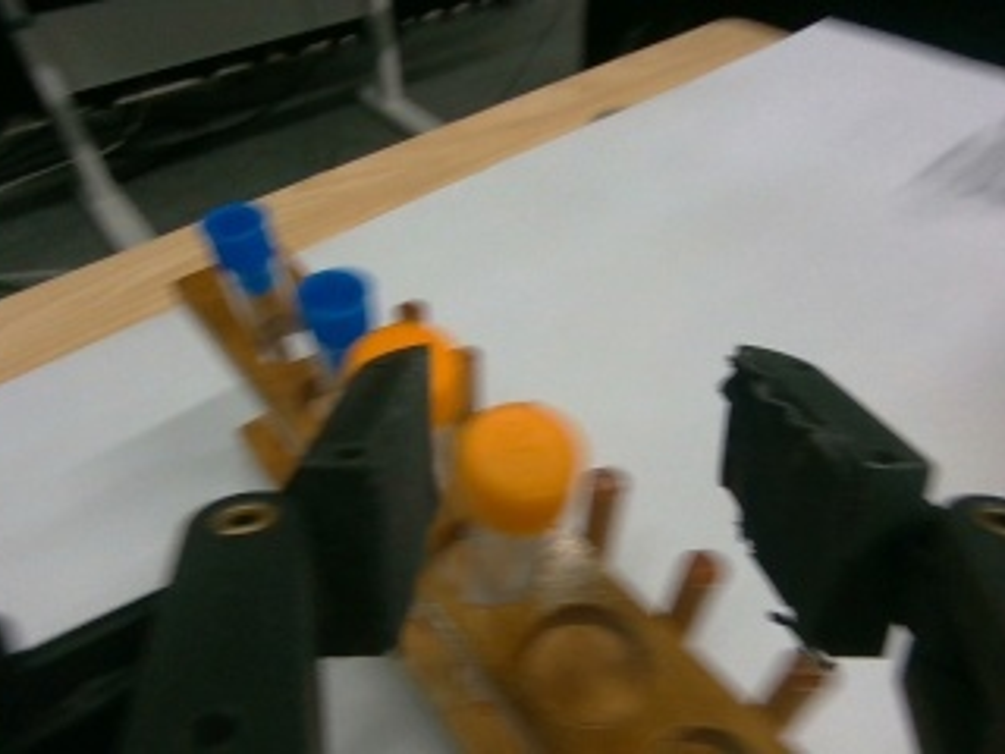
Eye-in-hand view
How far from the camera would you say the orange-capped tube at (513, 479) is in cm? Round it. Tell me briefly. About 11 centimeters from the camera.
